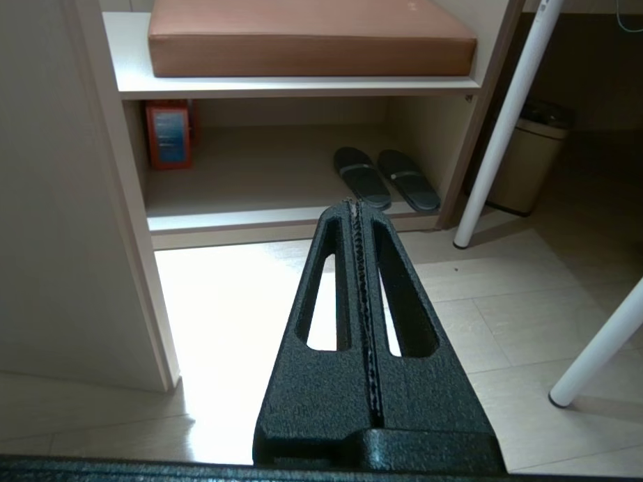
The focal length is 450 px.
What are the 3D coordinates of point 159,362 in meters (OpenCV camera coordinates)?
(-0.282, 0.212, 0.770)

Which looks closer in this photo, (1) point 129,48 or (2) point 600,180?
(1) point 129,48

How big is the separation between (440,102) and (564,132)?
1.097 feet

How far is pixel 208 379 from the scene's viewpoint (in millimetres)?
878

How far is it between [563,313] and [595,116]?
3.662ft

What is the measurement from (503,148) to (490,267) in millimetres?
313

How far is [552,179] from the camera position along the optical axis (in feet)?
4.903

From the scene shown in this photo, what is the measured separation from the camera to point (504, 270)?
1.165 meters

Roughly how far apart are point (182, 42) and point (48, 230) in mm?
467

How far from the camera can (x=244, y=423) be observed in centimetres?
81.7

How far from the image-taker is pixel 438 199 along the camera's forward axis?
4.072 ft

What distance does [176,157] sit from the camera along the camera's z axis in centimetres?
122.2

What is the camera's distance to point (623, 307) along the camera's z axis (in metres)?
0.710

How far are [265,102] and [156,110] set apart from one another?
39.9cm

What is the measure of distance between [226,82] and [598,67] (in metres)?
1.446

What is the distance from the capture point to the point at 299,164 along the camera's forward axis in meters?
1.326

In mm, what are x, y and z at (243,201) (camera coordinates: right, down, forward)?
(-209, -105, 1197)

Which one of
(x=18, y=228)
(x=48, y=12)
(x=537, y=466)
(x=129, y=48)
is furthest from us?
(x=129, y=48)

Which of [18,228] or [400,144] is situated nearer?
[18,228]

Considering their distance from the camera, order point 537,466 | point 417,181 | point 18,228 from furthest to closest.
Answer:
point 417,181, point 537,466, point 18,228

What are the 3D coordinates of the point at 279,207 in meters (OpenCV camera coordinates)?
(-0.113, -0.087, 1.192)

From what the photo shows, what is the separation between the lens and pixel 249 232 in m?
1.156

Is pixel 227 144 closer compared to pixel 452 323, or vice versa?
pixel 452 323
